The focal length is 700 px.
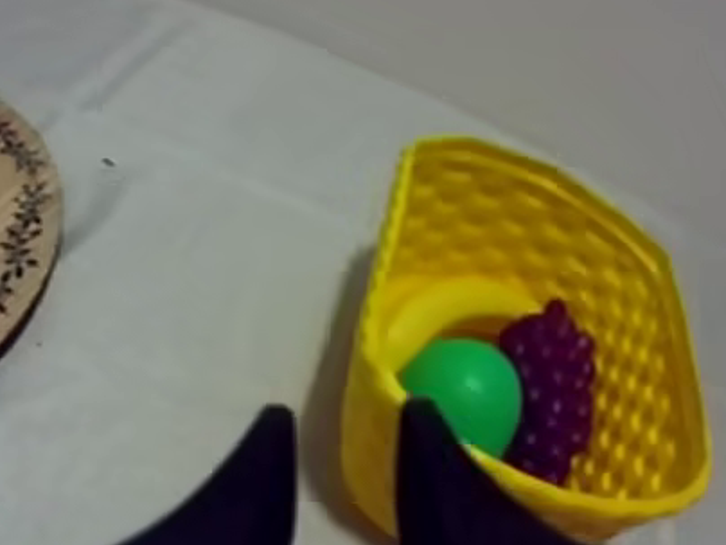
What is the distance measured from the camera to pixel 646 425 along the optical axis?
0.349 metres

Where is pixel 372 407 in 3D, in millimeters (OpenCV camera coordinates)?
(4, 52, 265)

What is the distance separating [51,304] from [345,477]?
6.98 inches

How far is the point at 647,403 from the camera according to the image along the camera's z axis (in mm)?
354

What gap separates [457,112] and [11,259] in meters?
0.419

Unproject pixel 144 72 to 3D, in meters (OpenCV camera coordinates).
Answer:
(-0.170, -0.155, 0.509)

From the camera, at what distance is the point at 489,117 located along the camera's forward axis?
0.634 metres

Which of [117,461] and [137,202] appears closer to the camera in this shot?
[117,461]

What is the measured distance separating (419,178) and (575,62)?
0.985 ft

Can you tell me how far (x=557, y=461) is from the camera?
1.153 ft

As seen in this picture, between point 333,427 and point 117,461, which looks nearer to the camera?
point 117,461

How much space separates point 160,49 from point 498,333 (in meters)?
0.354

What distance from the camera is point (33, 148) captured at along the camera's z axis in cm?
40.1

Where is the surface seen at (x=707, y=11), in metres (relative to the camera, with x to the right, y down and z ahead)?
(0.311, -0.236, 0.546)

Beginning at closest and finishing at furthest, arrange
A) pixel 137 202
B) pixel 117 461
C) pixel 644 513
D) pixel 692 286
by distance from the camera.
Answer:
pixel 644 513 → pixel 117 461 → pixel 137 202 → pixel 692 286

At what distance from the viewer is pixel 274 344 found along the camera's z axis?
380 mm

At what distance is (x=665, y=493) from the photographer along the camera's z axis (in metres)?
0.305

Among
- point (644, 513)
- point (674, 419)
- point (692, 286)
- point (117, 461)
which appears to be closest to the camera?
point (644, 513)

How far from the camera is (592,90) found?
60.6 cm

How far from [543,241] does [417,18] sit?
27.5 centimetres

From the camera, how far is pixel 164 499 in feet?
0.973

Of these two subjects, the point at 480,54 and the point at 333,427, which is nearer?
the point at 333,427

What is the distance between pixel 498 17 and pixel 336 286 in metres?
0.315
